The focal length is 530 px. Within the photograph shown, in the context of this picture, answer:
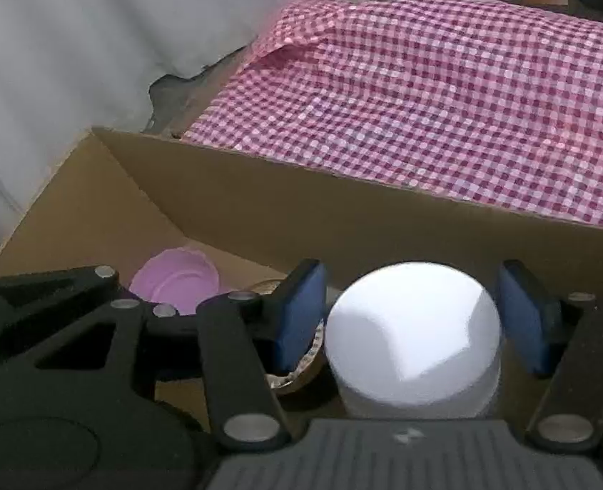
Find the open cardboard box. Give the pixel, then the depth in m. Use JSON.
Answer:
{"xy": [402, 209], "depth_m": 0.200}

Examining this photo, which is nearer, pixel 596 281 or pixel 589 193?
pixel 596 281

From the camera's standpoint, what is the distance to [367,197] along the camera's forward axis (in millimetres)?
207

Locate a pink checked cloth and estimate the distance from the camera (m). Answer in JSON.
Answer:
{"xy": [544, 109], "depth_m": 0.300}

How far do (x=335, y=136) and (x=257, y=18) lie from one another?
1.143 meters

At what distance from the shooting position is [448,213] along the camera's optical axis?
18.6 cm

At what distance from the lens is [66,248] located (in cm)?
30.4

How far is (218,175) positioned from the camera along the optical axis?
0.868 ft

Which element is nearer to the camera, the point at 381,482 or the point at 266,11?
the point at 381,482

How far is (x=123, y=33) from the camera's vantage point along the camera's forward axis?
1258 millimetres

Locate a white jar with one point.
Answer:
[414,343]

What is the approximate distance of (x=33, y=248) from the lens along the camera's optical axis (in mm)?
286

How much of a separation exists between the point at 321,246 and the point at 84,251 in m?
0.154

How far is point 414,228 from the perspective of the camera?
0.207 metres

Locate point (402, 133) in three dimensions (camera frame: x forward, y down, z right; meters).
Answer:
(0.353, -0.076, 0.068)

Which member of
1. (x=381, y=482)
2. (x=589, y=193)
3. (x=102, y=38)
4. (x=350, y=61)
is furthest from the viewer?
(x=102, y=38)

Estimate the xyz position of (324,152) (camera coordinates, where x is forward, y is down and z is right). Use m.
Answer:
(0.374, -0.066, 0.016)

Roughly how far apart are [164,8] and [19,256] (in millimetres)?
1153

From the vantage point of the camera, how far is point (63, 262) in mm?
304

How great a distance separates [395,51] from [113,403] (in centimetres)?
35.6
